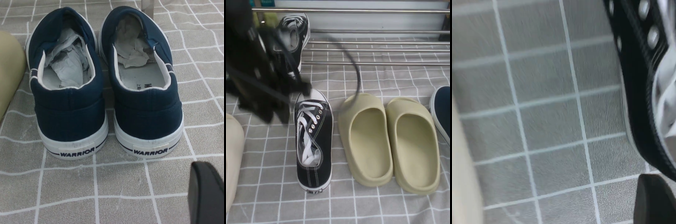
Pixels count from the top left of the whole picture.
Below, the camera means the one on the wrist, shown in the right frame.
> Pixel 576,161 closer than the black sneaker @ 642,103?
no
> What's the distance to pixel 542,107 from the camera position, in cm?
26 cm
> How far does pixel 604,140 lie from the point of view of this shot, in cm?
27 cm
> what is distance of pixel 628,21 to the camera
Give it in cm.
19 cm
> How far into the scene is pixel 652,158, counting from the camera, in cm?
22 cm
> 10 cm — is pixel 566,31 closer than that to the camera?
no
